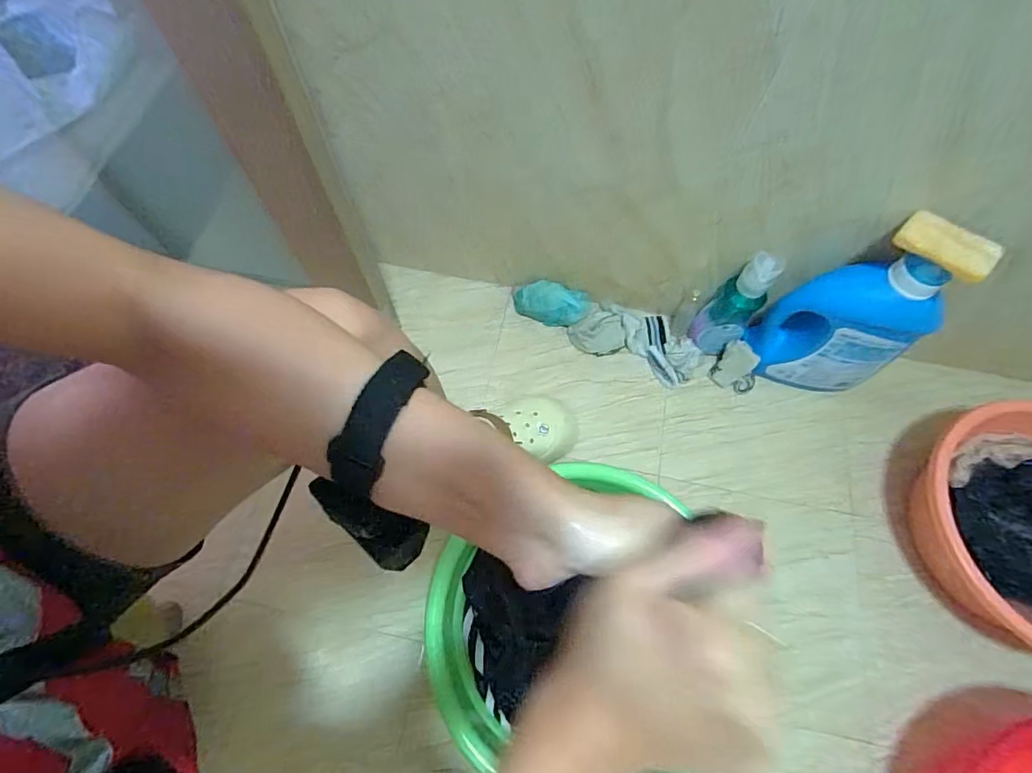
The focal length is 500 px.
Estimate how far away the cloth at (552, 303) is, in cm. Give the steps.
Opposite edges: (514, 290), (585, 316)
True size ~ 13.3 cm
Size in pixels = sqrt((585 - 514)**2 + (316 - 290)**2) = 76 px
Distance from the camera = focal length * true size / size in pixels = 500 * 13.3 / 76 = 87.5 cm
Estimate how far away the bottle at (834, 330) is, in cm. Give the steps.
Opposite edges: (761, 377), (939, 267)
True size ~ 30.4 cm
Size in pixels = sqrt((939 - 761)**2 + (377 - 267)**2) = 209 px
Distance from the camera = focal length * true size / size in pixels = 500 * 30.4 / 209 = 72.7 cm
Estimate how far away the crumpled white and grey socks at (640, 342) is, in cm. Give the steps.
Opposite edges: (567, 327), (690, 377)
True size ~ 22.8 cm
Size in pixels = sqrt((690 - 567)**2 + (377 - 327)**2) = 133 px
Distance from the camera = focal length * true size / size in pixels = 500 * 22.8 / 133 = 85.7 cm
